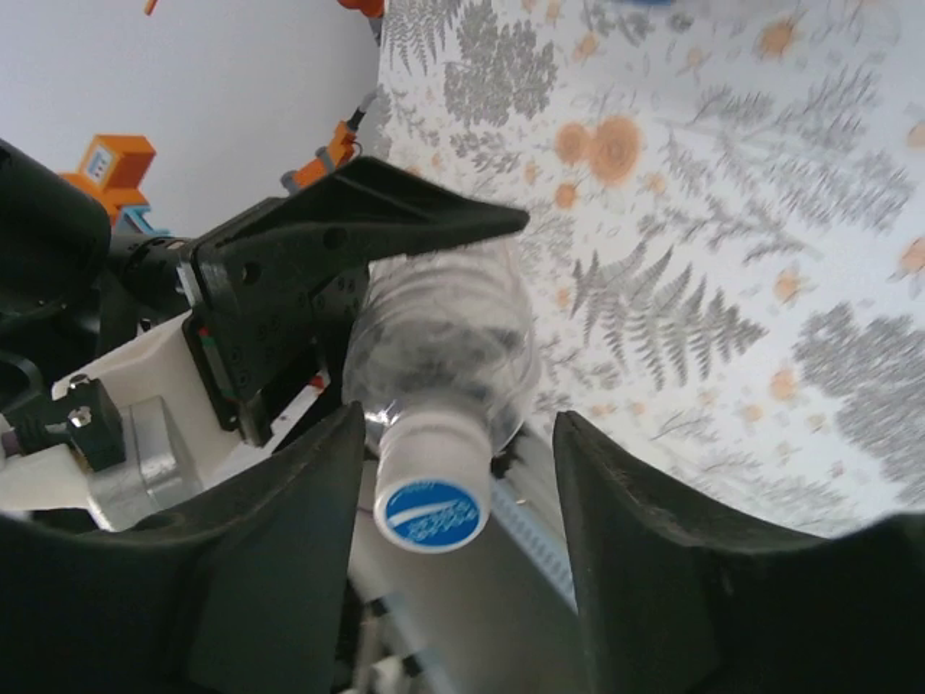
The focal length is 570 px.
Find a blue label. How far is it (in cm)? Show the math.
Position in the image: (431, 513)
Edges: (386, 514), (479, 514)
Size in the image = 479 - 386 = 93 px
Actual size: about 2.3 cm
Distance = focal length * actual size / size in the image = 570 * 2.3 / 93 = 14.1 cm
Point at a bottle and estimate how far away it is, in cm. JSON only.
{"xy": [441, 369], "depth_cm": 17.0}
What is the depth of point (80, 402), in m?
0.155
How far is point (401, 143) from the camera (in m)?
0.637
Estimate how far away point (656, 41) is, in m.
0.359
